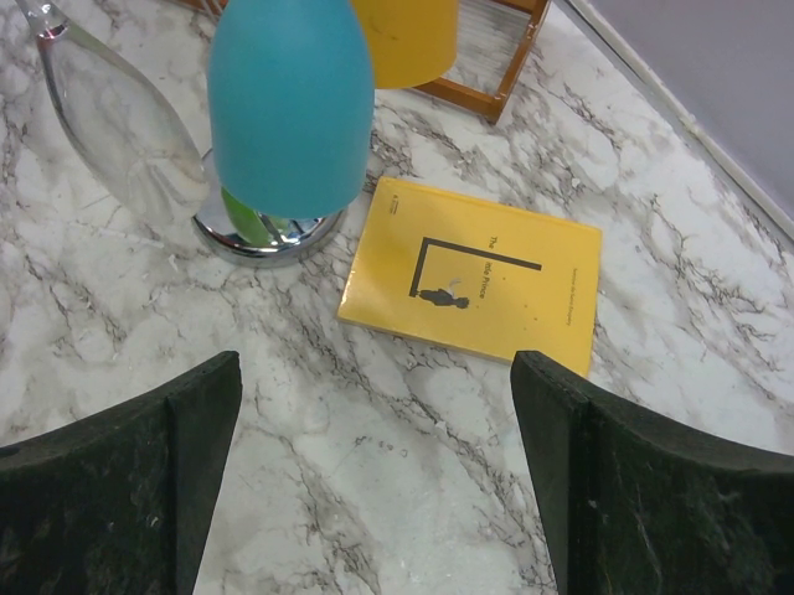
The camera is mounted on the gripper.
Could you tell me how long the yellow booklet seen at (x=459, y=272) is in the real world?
approximately 21.3 cm

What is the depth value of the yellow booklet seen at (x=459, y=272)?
approximately 43.1 cm

